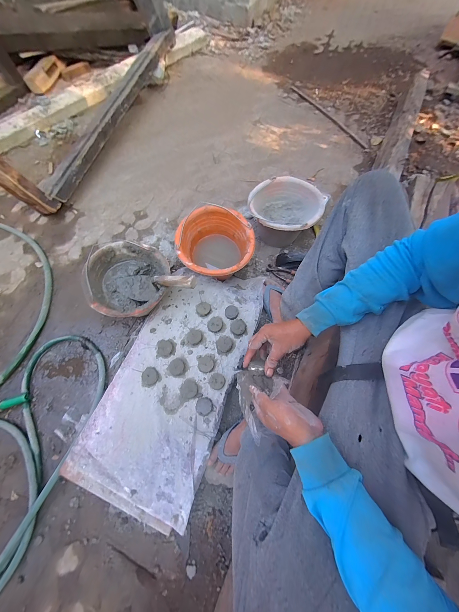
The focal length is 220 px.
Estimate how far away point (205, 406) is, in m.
0.60
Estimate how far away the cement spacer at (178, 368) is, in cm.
64.7
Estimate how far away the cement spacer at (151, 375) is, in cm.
63.8
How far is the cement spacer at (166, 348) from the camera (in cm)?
67.2
